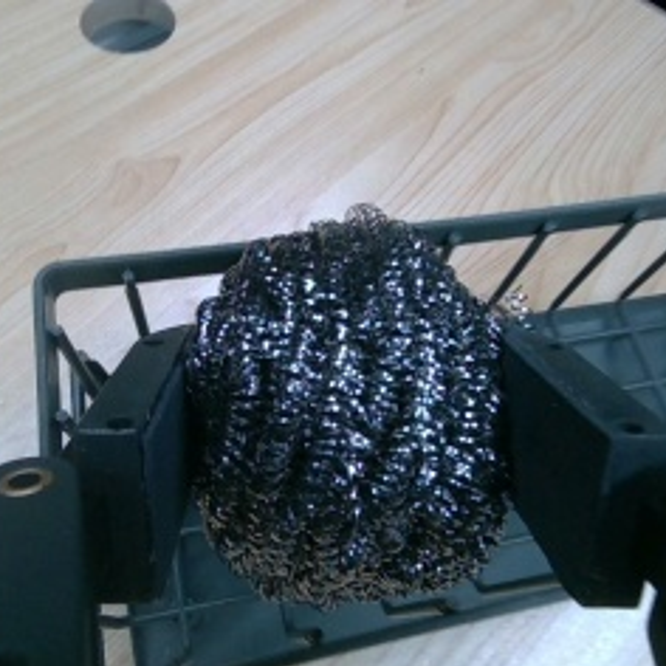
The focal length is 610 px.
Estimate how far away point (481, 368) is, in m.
0.089
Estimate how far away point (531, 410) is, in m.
0.084
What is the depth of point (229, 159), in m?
0.287
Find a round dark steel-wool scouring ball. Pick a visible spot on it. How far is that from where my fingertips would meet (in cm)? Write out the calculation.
Where the fingertips would meet: at (340, 374), depth ≈ 11.2 cm
Round dark steel-wool scouring ball: at (345, 351), depth ≈ 8.6 cm
Ahead = object depth - fingertip depth = 8.6 - 11.2 = -2.6 cm
Right of the fingertips ≈ -0.2 cm
Down from the fingertips ≈ -0.5 cm
Straight-line distance = sqrt(ahead^2 + right^2 + down^2) = sqrt((-2.6)^2 + (-0.2)^2 + (-0.5)^2) = 2.7 cm
